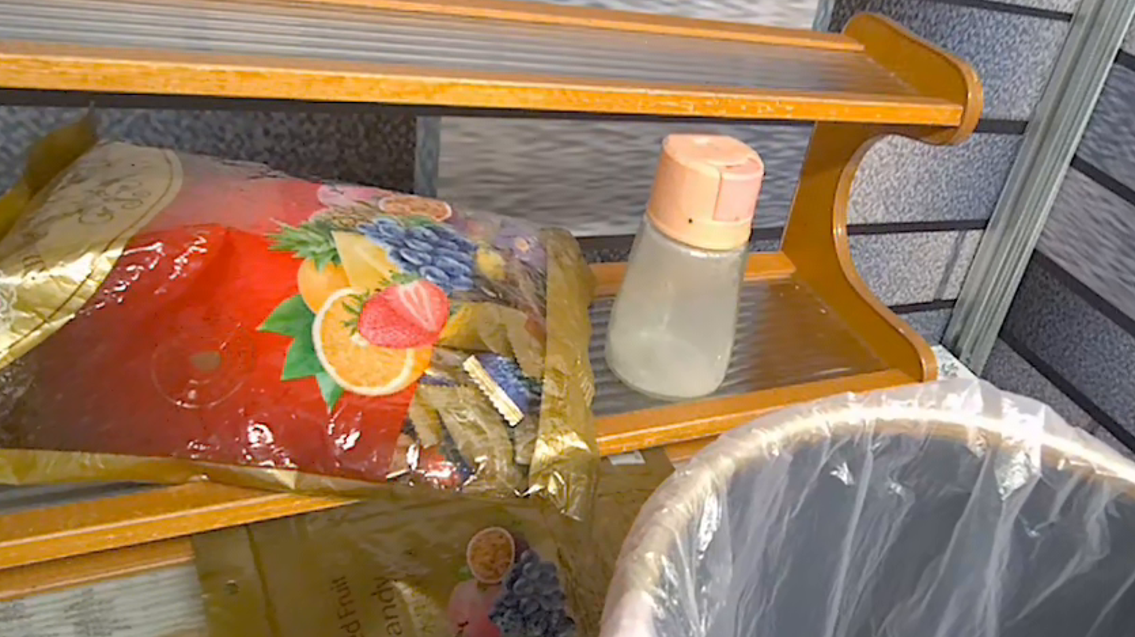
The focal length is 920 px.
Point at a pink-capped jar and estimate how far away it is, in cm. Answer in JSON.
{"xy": [687, 261], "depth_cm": 42.5}
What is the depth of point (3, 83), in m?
0.258
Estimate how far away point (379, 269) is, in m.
0.373
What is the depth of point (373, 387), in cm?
33.9
